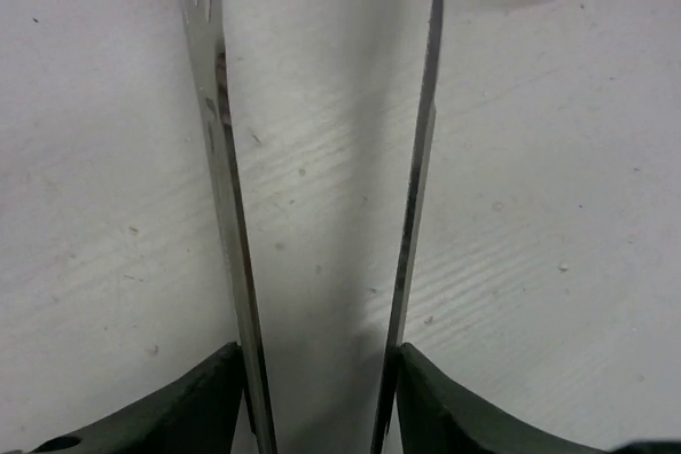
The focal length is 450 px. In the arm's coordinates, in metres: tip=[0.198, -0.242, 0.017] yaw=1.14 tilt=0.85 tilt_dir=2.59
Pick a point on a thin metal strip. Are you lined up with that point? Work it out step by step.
Thin metal strip: pixel (425, 117)
Going straight down, the gripper lands at: (322, 348)
Error right in the image ≈ 0.037 m
Error up in the image ≈ 0.083 m
Image right, in the arm's axes = (cos(yaw), sin(yaw)) = (cos(1.14), sin(1.14)) = (0.418, 0.909)
Image up, in the arm's axes = (-sin(yaw), cos(yaw)) = (-0.909, 0.418)
Move = error right * image right + error up * image up = 0.037 * (0.418, 0.909) + 0.083 * (-0.909, 0.418) = (-0.060, 0.068) m
Goal = tip + move = (0.198, -0.242) + (-0.060, 0.068) = (0.138, -0.174) m
Distance to move = sqrt((-0.060)^2 + 0.068^2) = 0.091 m
Lined up (within 0.02 m)? 0.091 >= 0.02, so no
